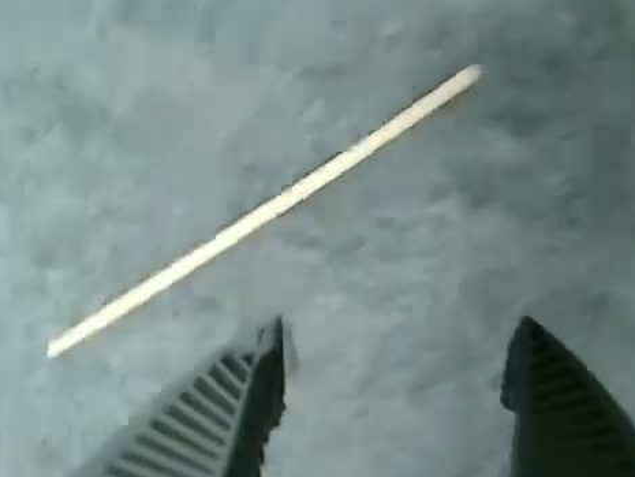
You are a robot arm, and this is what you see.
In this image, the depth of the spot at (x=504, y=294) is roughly 24 centimeters.
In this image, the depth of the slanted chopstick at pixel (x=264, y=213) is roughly 23 centimeters.
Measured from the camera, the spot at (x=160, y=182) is 23 centimeters away.
